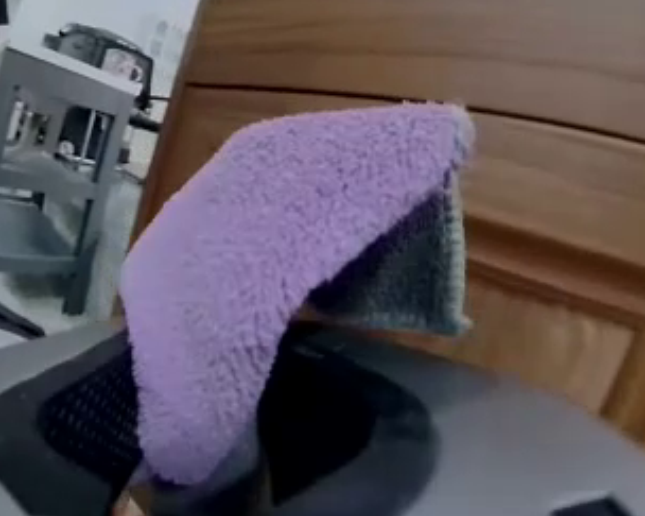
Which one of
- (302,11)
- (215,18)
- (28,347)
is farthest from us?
(215,18)

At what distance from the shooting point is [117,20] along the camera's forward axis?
7.178 feet

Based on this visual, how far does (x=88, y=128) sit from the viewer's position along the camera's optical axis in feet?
4.985

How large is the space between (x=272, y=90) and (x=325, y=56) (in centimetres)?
3.1

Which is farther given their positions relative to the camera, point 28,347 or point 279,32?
point 279,32

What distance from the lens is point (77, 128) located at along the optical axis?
1535mm

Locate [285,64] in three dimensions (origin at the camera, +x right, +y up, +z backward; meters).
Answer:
(-0.013, 0.086, -0.127)

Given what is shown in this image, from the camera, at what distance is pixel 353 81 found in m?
0.116

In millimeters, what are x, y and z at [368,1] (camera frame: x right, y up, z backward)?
(27, 102, -108)

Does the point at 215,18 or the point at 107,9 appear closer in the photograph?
the point at 215,18

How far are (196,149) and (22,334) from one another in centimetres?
12.5

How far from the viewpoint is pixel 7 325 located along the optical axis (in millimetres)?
94

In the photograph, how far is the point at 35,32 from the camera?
1.486m

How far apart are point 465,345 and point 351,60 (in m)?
0.112

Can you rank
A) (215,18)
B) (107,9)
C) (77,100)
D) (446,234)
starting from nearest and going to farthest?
(446,234)
(215,18)
(77,100)
(107,9)

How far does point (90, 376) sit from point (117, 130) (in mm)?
941

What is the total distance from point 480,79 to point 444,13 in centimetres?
2.9

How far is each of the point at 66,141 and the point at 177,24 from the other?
100.77 inches

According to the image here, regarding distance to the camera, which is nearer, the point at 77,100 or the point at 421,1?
the point at 421,1

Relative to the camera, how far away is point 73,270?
0.823m

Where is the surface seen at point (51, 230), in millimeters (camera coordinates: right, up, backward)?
(-976, 38, -910)

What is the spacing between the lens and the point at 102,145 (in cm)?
74.0

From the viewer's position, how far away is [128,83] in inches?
26.81
